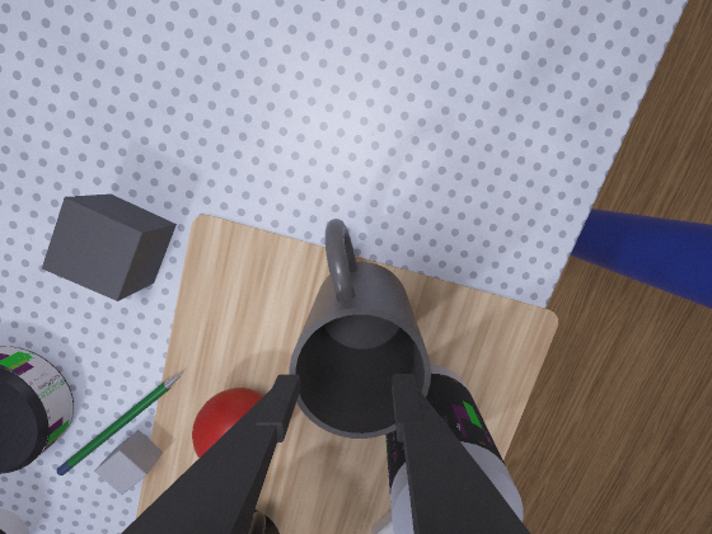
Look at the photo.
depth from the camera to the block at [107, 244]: 10.1 inches.
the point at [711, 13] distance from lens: 42.3 inches.
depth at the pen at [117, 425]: 12.7 inches.
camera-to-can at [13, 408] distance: 11.5 inches.
